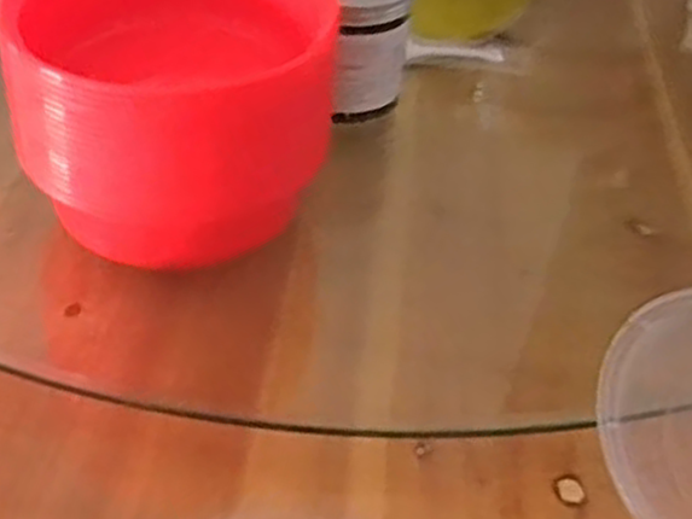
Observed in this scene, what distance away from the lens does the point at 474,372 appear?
51.2 centimetres

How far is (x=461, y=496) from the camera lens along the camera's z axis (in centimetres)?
45.7

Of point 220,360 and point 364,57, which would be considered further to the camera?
point 364,57

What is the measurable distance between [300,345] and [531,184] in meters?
0.215

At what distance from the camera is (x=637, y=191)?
24.26 inches

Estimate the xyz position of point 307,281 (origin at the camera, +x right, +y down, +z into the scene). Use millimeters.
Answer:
(-23, 12, 545)

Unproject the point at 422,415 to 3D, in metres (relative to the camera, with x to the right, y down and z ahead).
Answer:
(0.037, 0.078, 0.484)

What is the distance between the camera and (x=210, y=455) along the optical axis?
1.498 ft

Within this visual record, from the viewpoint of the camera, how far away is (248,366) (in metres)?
0.513

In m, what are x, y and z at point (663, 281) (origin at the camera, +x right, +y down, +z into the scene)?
(0.184, 0.012, 0.565)

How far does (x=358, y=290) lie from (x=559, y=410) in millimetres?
130

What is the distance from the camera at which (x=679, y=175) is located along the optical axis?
64.4 cm

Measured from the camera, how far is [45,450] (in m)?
0.445

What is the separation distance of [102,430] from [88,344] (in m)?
0.061

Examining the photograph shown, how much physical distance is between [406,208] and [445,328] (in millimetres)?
110

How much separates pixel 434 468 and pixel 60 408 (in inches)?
7.24

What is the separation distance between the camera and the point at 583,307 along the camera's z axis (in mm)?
550

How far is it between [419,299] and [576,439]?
0.119 m

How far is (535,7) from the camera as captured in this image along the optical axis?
98.1 centimetres
